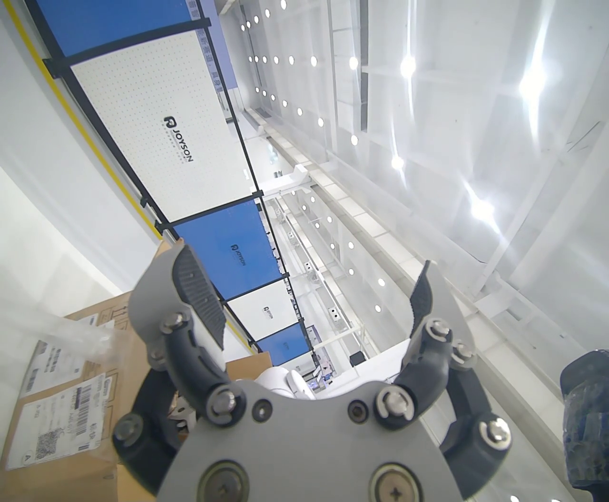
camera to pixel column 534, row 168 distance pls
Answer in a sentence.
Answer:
The z-distance from the camera to pixel column 534, row 168 is 3.31 metres.
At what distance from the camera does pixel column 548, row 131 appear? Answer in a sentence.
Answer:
The estimated depth of pixel column 548, row 131 from the camera is 2.96 metres.
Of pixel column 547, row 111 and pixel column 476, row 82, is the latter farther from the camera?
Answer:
yes
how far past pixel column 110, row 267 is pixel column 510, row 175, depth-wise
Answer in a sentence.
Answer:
The difference in camera distance, pixel column 510, row 175 minus pixel column 110, row 267, is 2.18 metres.
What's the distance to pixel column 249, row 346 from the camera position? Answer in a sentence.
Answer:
Seen from the camera, pixel column 249, row 346 lies at a depth of 4.30 metres.
